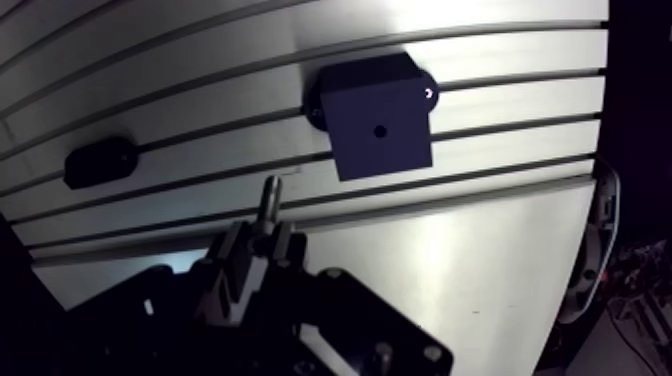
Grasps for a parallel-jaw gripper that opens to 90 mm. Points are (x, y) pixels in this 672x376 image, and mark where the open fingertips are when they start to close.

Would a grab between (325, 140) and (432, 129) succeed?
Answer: Yes

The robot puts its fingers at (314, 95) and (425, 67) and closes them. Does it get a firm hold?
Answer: Yes

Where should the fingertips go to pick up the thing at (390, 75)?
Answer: [[320, 124], [431, 106]]

